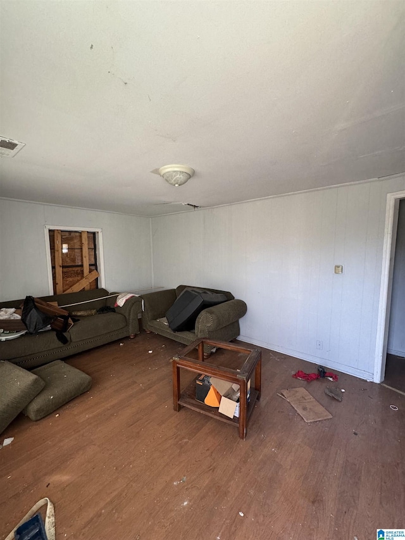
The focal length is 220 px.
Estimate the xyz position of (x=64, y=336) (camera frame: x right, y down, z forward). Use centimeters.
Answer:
(-175, 84, 280)

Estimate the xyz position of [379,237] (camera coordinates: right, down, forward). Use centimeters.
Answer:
(186, -34, 233)

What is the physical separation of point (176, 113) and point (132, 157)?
69cm

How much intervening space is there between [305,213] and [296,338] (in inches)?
65.0

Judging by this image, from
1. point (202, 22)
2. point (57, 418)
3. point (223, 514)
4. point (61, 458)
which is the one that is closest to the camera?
point (202, 22)

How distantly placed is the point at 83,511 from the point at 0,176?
273 centimetres

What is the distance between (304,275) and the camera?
2.87 meters

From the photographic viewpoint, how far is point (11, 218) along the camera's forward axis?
3.06 meters

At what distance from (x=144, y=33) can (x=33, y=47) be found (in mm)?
412

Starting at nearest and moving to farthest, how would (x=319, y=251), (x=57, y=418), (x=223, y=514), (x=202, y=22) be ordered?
(x=202, y=22) < (x=223, y=514) < (x=57, y=418) < (x=319, y=251)

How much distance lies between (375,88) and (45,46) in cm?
138

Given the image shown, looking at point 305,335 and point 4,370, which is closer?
point 4,370

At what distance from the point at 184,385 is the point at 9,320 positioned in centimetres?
219

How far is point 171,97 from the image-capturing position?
1055 millimetres

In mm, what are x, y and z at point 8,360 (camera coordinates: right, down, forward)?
(-2158, 1007, 2459)

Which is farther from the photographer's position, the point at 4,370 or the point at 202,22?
the point at 4,370

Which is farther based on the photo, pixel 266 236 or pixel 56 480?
pixel 266 236

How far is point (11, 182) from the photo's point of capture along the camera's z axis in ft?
7.58

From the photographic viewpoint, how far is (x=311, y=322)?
9.38 ft

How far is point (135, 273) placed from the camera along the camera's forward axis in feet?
15.2

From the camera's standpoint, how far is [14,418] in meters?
1.85

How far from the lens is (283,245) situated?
3010mm

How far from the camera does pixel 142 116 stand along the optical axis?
120cm
